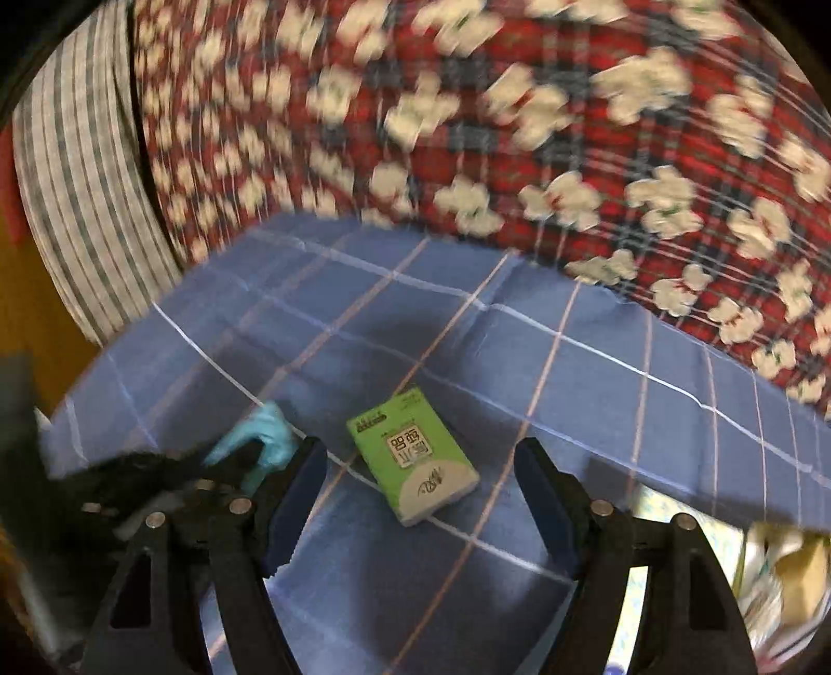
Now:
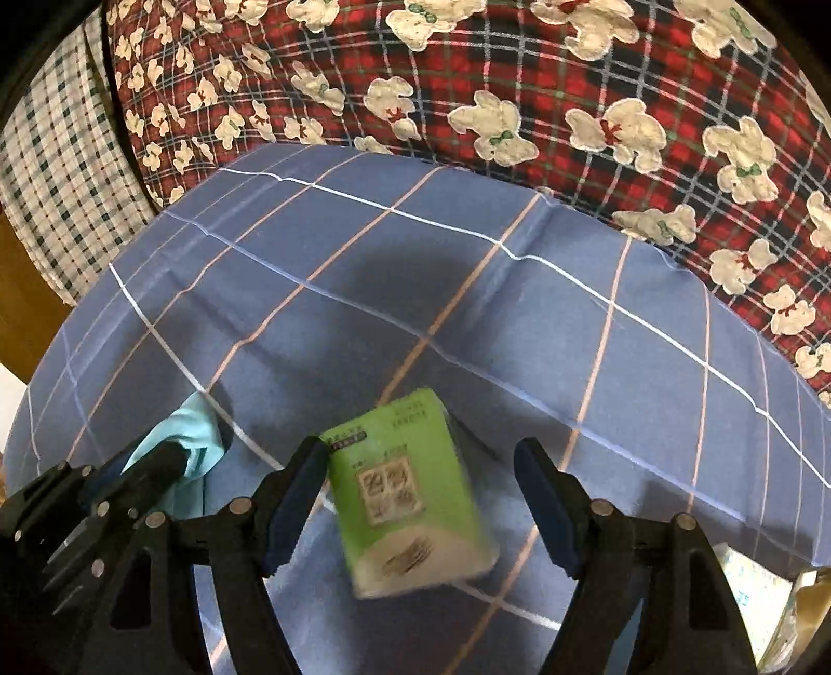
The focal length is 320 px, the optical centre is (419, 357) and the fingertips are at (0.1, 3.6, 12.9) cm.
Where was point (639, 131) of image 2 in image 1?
[577, 197]
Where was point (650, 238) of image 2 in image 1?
[600, 280]
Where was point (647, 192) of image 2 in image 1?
[590, 244]
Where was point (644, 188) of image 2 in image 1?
[587, 242]
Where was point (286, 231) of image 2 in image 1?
[311, 287]
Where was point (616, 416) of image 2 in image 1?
[561, 413]
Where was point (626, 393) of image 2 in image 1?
[569, 397]
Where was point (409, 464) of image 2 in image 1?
[419, 429]
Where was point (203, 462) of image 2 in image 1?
[272, 454]
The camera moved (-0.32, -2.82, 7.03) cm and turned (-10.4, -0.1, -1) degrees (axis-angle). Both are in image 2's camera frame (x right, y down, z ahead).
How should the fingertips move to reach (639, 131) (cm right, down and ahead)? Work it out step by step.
Same point in image 1: (577, 197)
Lens distortion: too large to triangulate
Depth by eye ~ 13.7 cm
Right of the camera ~ 15.1 cm
Down from the camera ~ -15.5 cm
From the fingertips = (right, down, depth) - fingertips = (15.1, -15.5, 13.7) - (0.1, 3.6, 12.9) = (15.0, -19.1, 0.8) cm
Between the fingers? no
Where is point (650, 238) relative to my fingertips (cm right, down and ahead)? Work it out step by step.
Same point in image 1: (600, 280)
Lens distortion: too large to triangulate
Depth by eye ~ 20.6 cm
Right of the camera ~ 19.8 cm
Down from the camera ~ -10.2 cm
From the fingertips = (right, down, depth) - fingertips = (19.8, -10.2, 20.6) - (0.1, 3.6, 12.9) = (19.7, -13.8, 7.7) cm
Between the fingers? no
